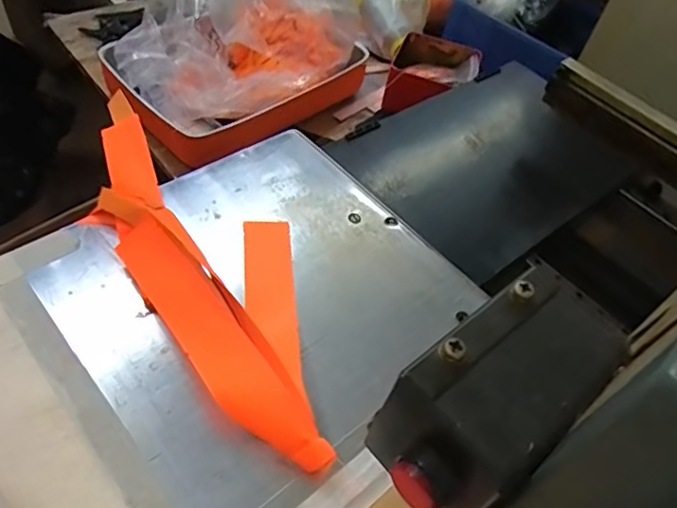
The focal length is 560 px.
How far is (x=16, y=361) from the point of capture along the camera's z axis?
0.32 m

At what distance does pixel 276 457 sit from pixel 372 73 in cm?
53.8

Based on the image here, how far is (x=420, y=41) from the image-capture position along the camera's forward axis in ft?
2.31

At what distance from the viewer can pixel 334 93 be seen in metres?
0.64

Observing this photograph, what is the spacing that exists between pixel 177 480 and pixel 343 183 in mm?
255

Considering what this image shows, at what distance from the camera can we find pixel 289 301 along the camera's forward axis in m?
0.37

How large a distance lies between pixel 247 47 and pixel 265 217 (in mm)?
277

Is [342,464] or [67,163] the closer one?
[342,464]

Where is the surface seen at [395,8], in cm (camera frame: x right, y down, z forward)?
(7.3, -31.8, 72.3)

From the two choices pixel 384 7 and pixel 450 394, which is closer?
pixel 450 394

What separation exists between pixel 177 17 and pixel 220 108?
12.2cm

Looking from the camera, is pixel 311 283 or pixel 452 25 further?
pixel 452 25

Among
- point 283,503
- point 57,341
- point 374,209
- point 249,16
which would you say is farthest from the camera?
point 249,16

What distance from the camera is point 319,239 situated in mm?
415

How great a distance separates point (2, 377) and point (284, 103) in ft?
1.25

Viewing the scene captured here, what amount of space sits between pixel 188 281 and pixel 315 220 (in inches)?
4.77

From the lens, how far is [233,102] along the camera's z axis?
1.861 feet

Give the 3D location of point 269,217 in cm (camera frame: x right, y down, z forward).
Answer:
(-5.3, -2.8, 42.0)

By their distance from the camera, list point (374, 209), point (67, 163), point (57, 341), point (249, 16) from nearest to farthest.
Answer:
point (57, 341), point (374, 209), point (249, 16), point (67, 163)

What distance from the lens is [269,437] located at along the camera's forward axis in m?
0.30

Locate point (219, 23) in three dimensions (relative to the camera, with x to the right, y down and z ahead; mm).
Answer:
(-130, -250, 600)

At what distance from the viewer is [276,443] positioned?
0.30 meters

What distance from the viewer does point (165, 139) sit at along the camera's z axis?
54.4 cm
